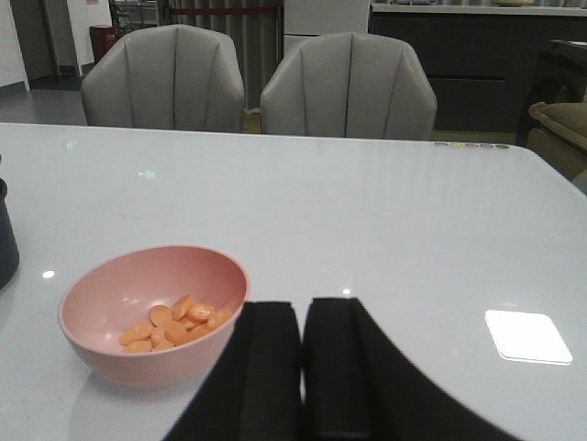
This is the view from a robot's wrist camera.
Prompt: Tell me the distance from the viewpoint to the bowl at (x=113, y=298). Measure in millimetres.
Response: 369 millimetres.

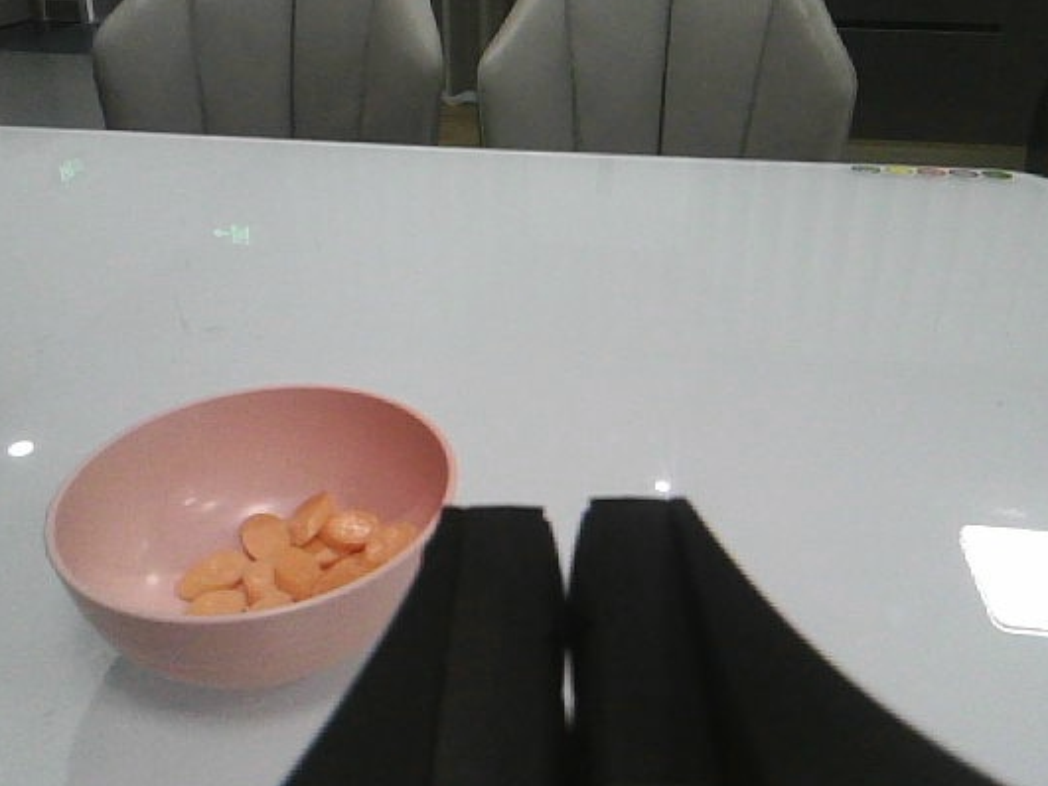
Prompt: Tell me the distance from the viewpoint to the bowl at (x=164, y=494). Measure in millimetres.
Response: 372 millimetres.

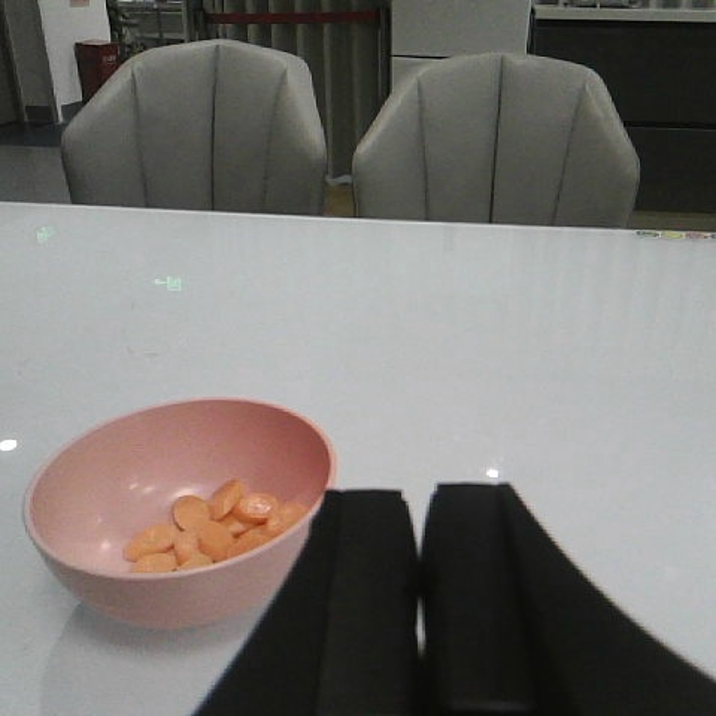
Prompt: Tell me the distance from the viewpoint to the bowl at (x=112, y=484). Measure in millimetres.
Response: 369 millimetres.

